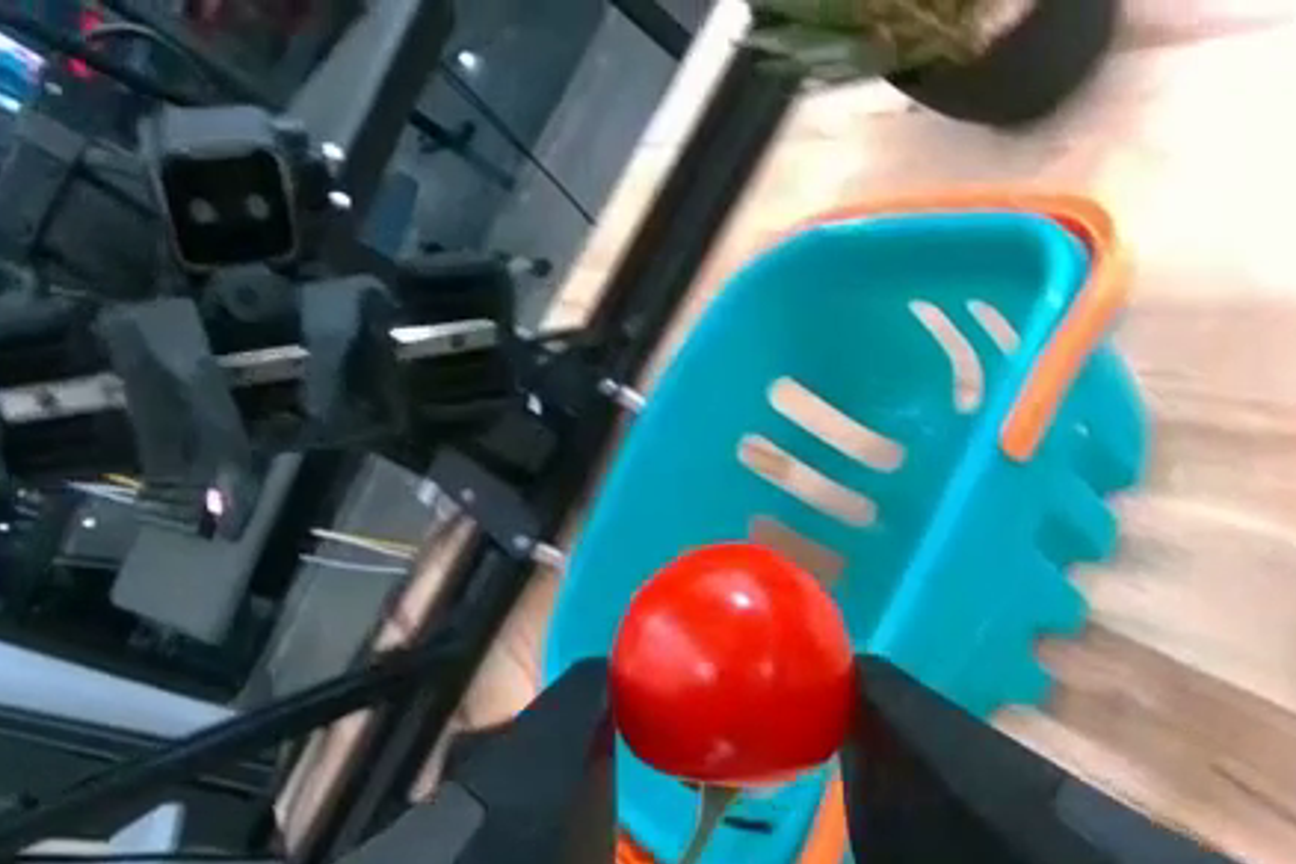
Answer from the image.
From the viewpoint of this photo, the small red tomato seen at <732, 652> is 9.2 cm away.
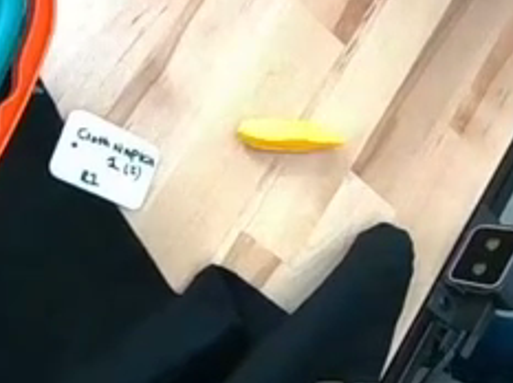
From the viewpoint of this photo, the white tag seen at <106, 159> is 35.8 cm away.
